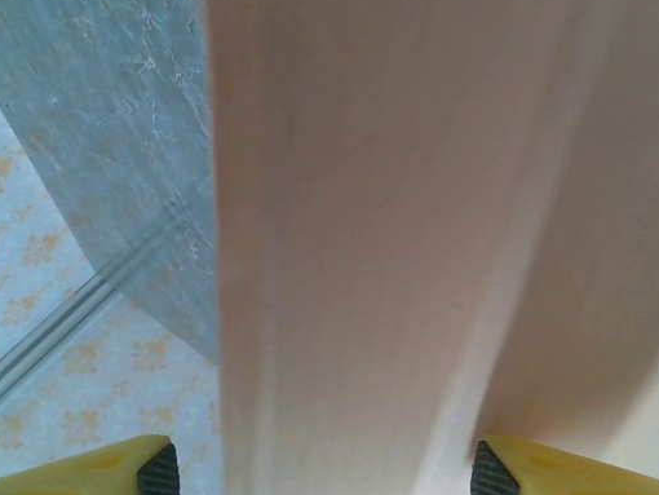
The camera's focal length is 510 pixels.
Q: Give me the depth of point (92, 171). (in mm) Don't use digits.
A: Three hundred ninety-five millimetres.
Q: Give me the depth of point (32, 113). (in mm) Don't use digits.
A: Three hundred eighty-four millimetres.
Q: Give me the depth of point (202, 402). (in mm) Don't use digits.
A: Six hundred eighty-three millimetres.
